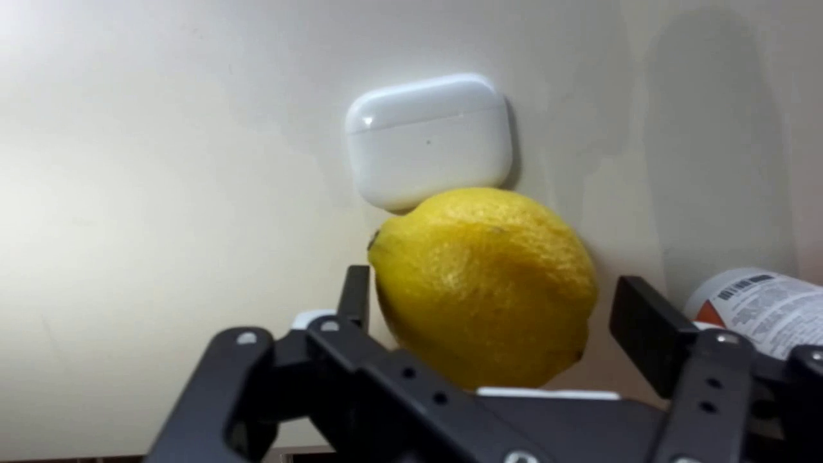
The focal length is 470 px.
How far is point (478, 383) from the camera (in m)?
0.144
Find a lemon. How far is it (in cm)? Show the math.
Location: (481, 262)
Edges: (384, 316), (592, 263)
Span in pixels = √((592 − 384)² + (316 − 263)²) = 215 px
Physical span ≈ 6.7 cm
Distance from the camera = focal length × physical span / span in pixels = 470 × 6.7 / 215 = 14.6 cm
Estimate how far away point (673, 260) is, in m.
0.188
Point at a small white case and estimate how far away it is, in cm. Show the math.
Location: (427, 126)
Edges: (350, 157), (509, 125)
Span in pixels = √((509 − 350)² + (157 − 125)²) = 162 px
Physical span ≈ 5.9 cm
Distance from the camera = focal length × physical span / span in pixels = 470 × 5.9 / 162 = 17.1 cm
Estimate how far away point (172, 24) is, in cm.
18.1
